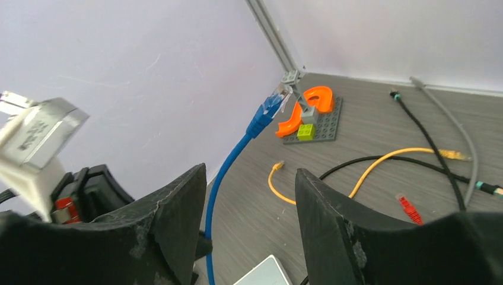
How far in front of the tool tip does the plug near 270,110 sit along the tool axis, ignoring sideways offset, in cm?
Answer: 4.8
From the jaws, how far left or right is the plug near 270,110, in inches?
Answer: 0.6 to the right
